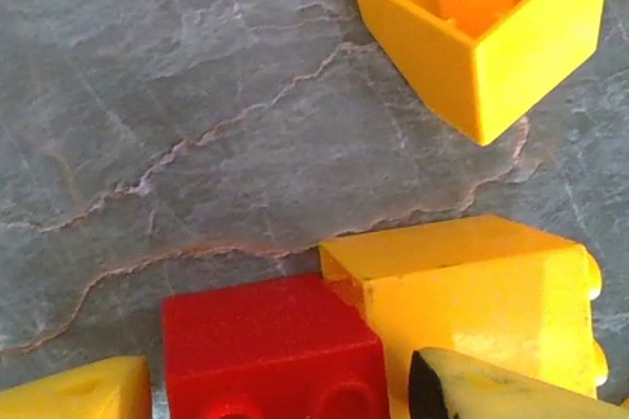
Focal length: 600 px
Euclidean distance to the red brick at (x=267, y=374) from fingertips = 13 millimetres
